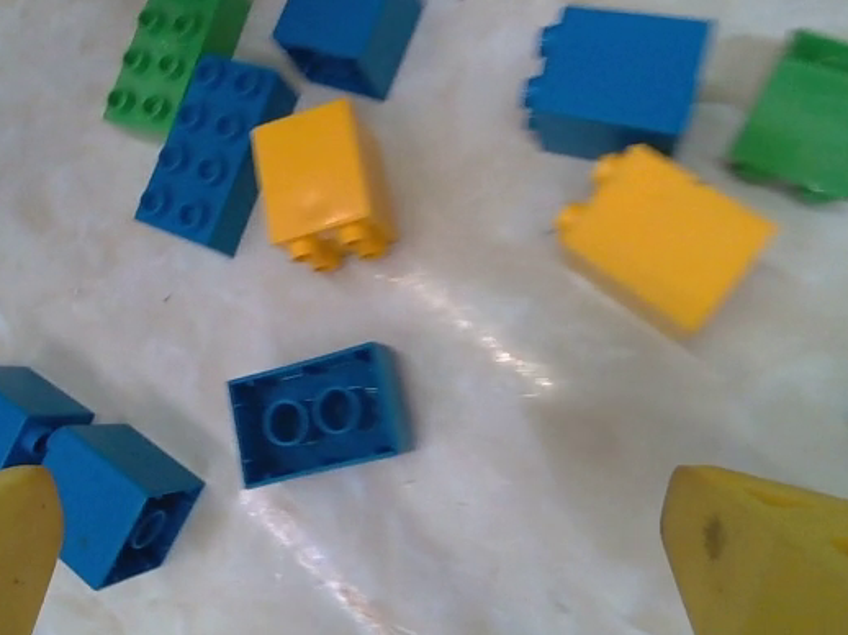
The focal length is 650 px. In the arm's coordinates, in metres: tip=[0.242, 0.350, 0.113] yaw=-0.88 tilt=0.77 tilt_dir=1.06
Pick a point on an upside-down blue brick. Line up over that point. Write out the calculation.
Upside-down blue brick: at (320, 416)
Going straight down, the gripper lands at: (478, 460)
Gap right in the image ≈ -0.040 m
Gap up in the image ≈ 0.013 m
Image right, in the arm's axes = (cos(yaw), sin(yaw)) = (cos(-0.88), sin(-0.88)) = (0.637, -0.771)
Image up, in the arm's axes = (-sin(yaw), cos(yaw)) = (0.771, 0.637)
Move = gap right × image right + gap up × image up = -0.040 × (0.637, -0.771) + 0.013 × (0.771, 0.637) = (-0.015, 0.039) m
New position = tip + move = (0.242, 0.350) + (-0.015, 0.039) = (0.227, 0.389) m
Distance to move = √((-0.015)² + 0.039²) = 0.042 m
Already lined up (within 0.02 m)? 0.042 ≥ 0.02, so no
